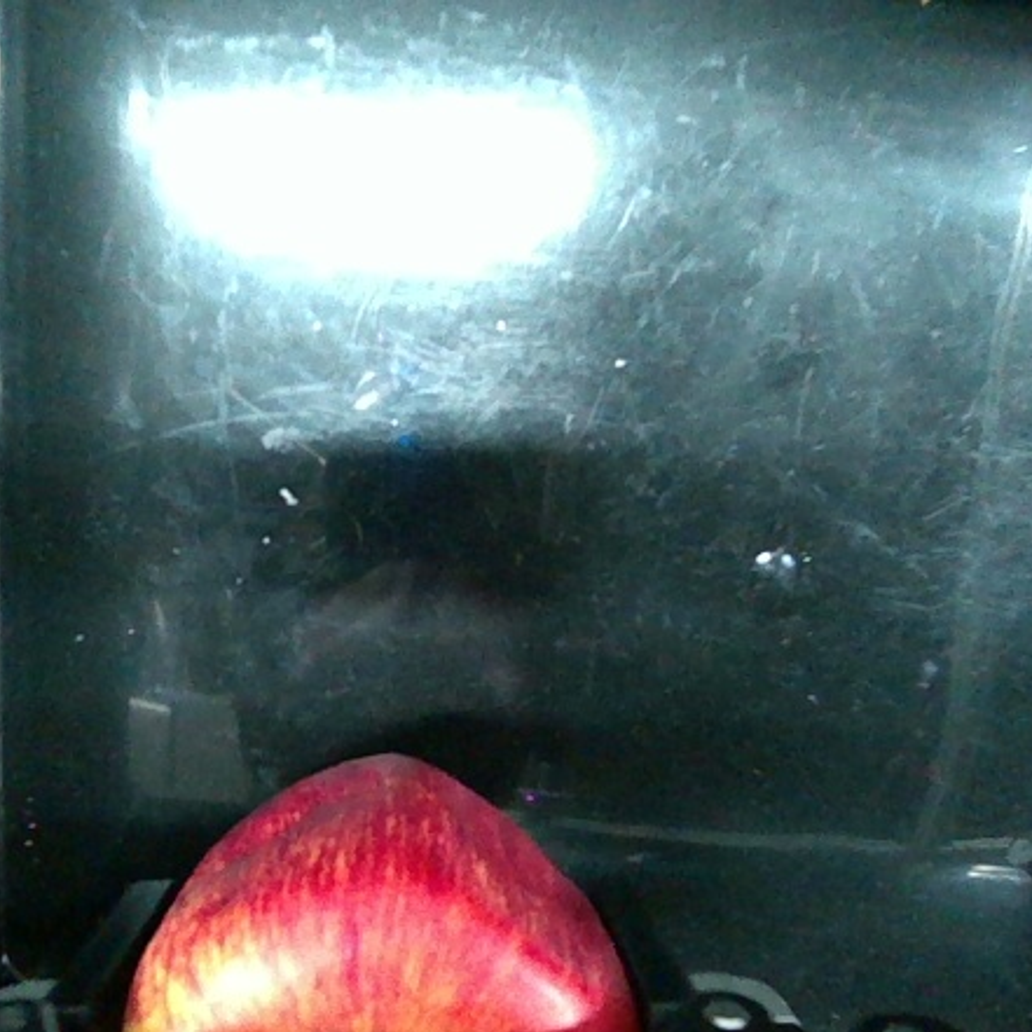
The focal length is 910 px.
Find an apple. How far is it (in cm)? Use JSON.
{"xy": [377, 902], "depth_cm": 12.0}
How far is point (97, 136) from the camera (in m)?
0.154
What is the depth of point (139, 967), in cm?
12.1
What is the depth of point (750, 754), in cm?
18.6
